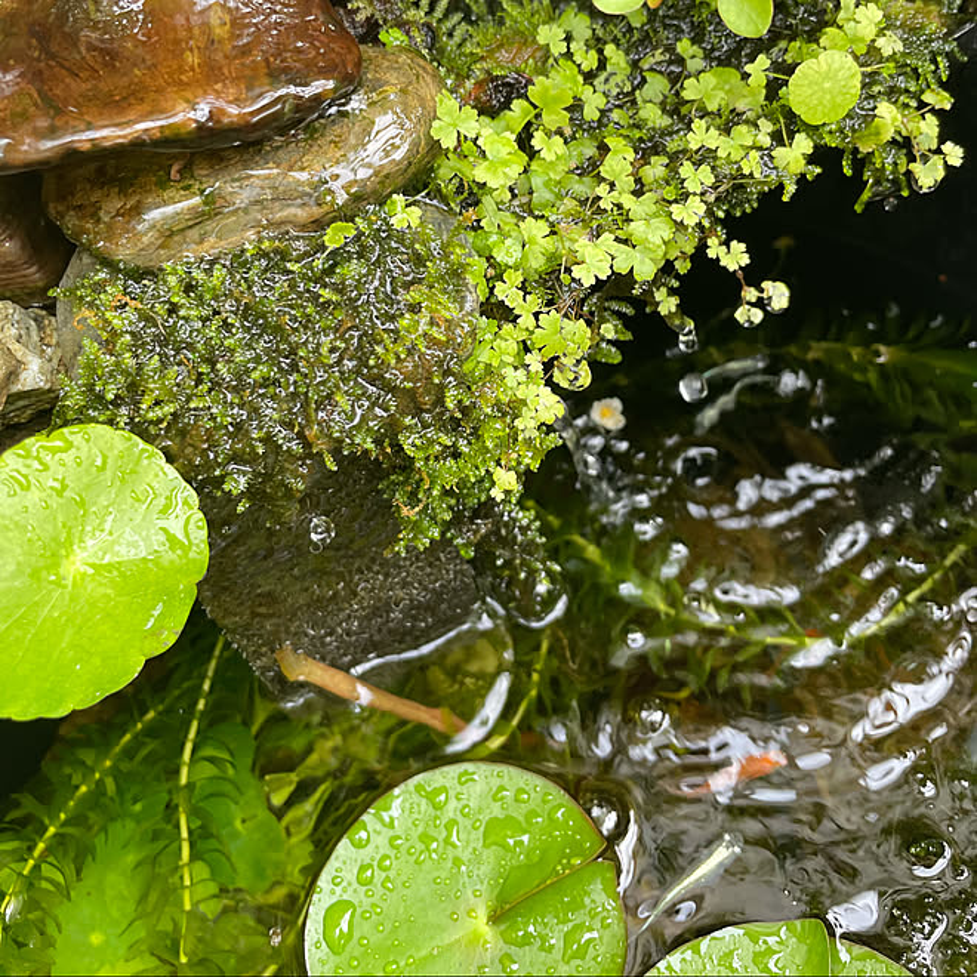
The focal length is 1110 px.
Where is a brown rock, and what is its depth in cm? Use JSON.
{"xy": [255, 175], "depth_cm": 25.3}
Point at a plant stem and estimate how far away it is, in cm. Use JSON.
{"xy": [185, 798], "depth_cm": 31.7}
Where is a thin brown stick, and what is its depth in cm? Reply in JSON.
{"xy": [363, 692], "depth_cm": 33.2}
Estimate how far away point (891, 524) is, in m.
0.35
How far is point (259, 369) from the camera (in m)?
0.26
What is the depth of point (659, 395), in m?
0.36
